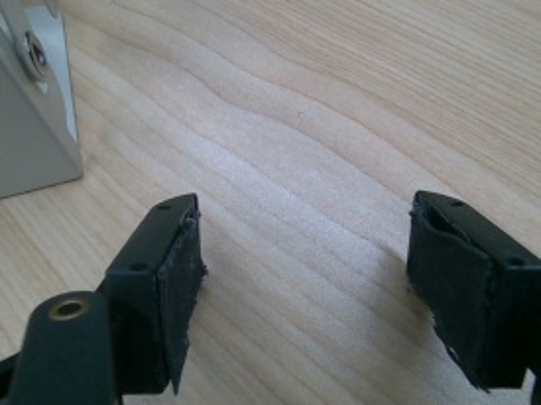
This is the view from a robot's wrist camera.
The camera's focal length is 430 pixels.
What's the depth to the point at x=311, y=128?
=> It's about 13.2cm away.
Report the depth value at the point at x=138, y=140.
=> 13.1cm, roughly.
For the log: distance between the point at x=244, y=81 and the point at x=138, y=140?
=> Around 4.0cm.
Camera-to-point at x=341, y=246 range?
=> It's 11.3cm away.
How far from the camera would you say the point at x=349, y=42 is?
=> The point at x=349, y=42 sits about 15.1cm away.
